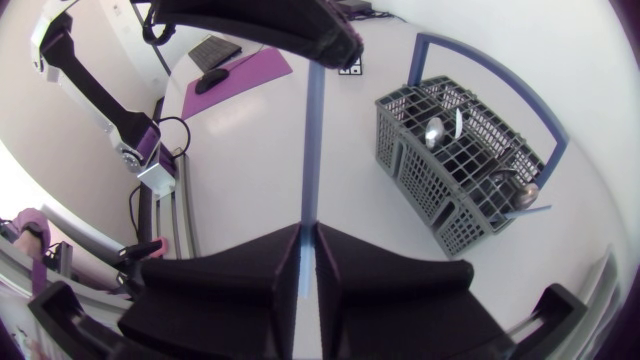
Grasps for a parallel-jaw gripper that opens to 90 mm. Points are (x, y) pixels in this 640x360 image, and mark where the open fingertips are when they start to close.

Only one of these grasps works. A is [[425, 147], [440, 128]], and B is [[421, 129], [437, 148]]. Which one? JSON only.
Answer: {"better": "B", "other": "blocked"}

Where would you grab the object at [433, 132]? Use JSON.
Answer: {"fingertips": [[424, 126], [442, 149]]}

